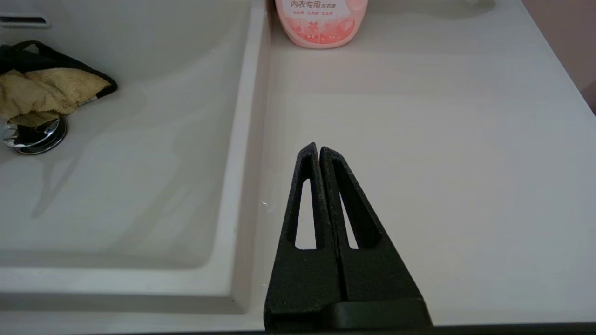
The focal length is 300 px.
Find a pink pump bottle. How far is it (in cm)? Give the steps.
Position in the image: (321, 23)
Endpoints: (281, 24), (360, 24)
Span in pixels = 360 - 281 = 79 px
Physical span ≈ 9.6 cm
Distance = focal length * physical span / span in pixels = 300 * 9.6 / 79 = 36.5 cm
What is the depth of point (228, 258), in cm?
20.4
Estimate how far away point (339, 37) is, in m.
0.369
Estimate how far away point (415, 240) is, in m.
0.262
